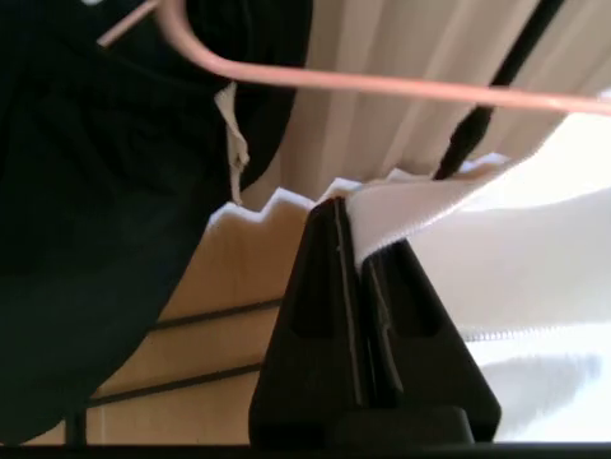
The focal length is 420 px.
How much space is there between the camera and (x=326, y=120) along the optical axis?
37.33 inches

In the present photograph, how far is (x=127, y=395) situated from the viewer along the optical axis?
1.024 meters

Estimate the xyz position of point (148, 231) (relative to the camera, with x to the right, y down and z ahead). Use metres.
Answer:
(-0.122, 0.001, 0.327)

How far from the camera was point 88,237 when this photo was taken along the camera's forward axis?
0.288 metres

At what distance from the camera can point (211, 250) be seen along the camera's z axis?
1.165 metres

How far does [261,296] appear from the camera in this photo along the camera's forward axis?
3.636 feet

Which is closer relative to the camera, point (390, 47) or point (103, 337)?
point (103, 337)

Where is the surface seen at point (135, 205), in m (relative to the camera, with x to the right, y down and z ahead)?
(-0.123, -0.017, 0.306)

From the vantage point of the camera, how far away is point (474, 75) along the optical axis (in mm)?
889

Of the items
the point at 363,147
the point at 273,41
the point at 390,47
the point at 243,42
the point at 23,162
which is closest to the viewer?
the point at 23,162

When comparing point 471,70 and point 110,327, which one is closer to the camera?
point 110,327

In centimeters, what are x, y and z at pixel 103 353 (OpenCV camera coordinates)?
(-20.3, 12.5, 42.6)

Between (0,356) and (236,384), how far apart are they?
0.791m

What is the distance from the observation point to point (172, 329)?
1.078 m

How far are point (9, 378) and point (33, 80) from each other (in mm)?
247

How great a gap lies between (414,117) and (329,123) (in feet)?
0.680

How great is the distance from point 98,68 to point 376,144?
874mm

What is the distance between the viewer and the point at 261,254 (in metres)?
1.169

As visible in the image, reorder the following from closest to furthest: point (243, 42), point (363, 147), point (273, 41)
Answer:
1. point (243, 42)
2. point (273, 41)
3. point (363, 147)

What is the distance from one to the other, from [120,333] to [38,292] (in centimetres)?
14.4

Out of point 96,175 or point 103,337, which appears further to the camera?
point 103,337

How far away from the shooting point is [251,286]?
44.10 inches

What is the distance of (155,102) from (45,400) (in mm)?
312
